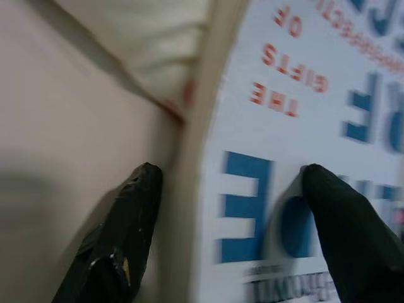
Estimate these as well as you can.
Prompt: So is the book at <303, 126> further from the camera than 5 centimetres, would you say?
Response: yes

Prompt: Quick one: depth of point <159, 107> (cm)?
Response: 11.0 centimetres

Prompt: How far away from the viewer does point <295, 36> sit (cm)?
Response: 9.9 centimetres

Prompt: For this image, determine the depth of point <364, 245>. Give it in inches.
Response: 2.7 inches

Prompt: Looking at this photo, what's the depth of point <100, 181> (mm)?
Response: 98 millimetres

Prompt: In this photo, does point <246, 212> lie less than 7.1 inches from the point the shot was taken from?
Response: yes

